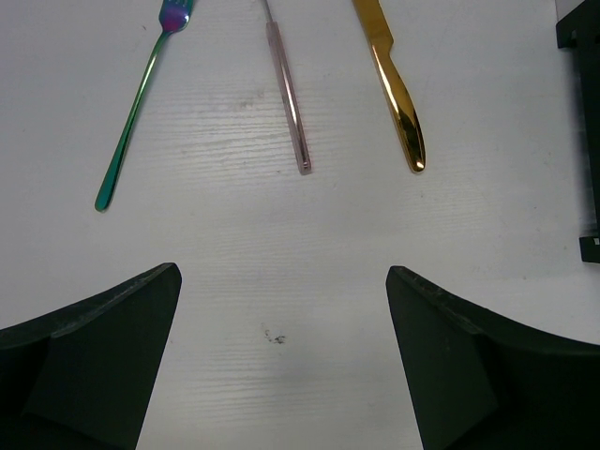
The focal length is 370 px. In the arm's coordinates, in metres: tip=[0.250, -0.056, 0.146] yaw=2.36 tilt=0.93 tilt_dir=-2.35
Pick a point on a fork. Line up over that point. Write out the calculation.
Fork: at (114, 167)
Going straight down, the gripper lands at: (288, 261)
Error right in the picture ≈ -0.137 m
Error up in the picture ≈ 0.073 m
Picture right, in the arm's axes = (cos(yaw), sin(yaw)) = (cos(2.36), sin(2.36)) = (-0.710, 0.704)
Picture up, in the arm's axes = (-sin(yaw), cos(yaw)) = (-0.704, -0.710)
Move = error right × picture right + error up × picture up = -0.137 × (-0.710, 0.704) + 0.073 × (-0.704, -0.710) = (0.046, -0.148) m
New position = tip + move = (0.250, -0.056) + (0.046, -0.148) = (0.296, -0.204) m
Distance to move = √(0.046² + (-0.148)²) = 0.155 m
Already lined up (within 0.02 m)? 0.155 ≥ 0.02, so no
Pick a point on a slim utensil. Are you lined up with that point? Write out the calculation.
Slim utensil: at (289, 103)
Going straight down, the gripper lands at: (288, 261)
Error right in the picture ≈ 0.000 m
Error up in the picture ≈ 0.122 m
Picture right, in the arm's axes = (cos(yaw), sin(yaw)) = (cos(2.36), sin(2.36)) = (-0.710, 0.704)
Picture up, in the arm's axes = (-sin(yaw), cos(yaw)) = (-0.704, -0.710)
Move = error right × picture right + error up × picture up = 0.000 × (-0.710, 0.704) + 0.122 × (-0.704, -0.710) = (-0.086, -0.087) m
New position = tip + move = (0.250, -0.056) + (-0.086, -0.087) = (0.164, -0.143) m
Distance to move = √((-0.086)² + (-0.087)²) = 0.122 m
Lined up (within 0.02 m)? 0.122 ≥ 0.02, so no
